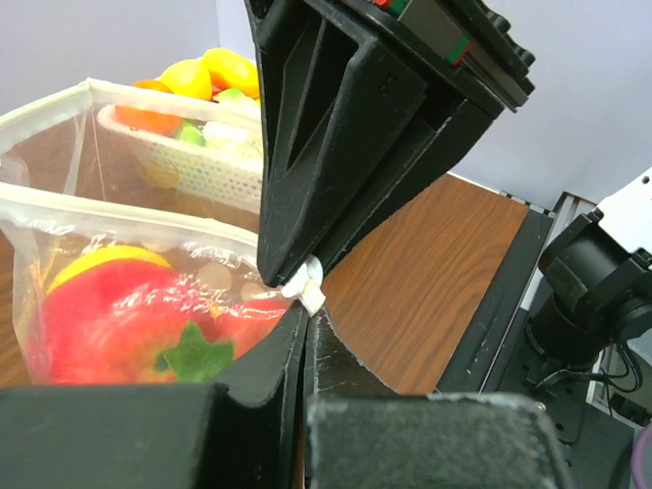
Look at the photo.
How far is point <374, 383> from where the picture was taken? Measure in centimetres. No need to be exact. 8 centimetres
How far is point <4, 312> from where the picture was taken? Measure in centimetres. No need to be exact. 38 centimetres
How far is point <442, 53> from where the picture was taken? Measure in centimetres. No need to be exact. 10 centimetres
